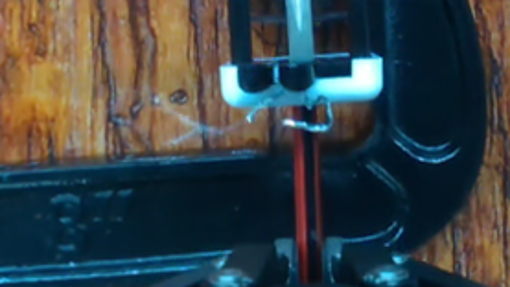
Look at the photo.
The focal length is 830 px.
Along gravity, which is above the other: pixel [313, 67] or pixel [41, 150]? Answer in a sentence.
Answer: It's pixel [313, 67].
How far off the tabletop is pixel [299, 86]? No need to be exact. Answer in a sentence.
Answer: Its height is 90 mm.
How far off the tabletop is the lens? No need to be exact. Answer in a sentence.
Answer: The camera is at 307 mm.
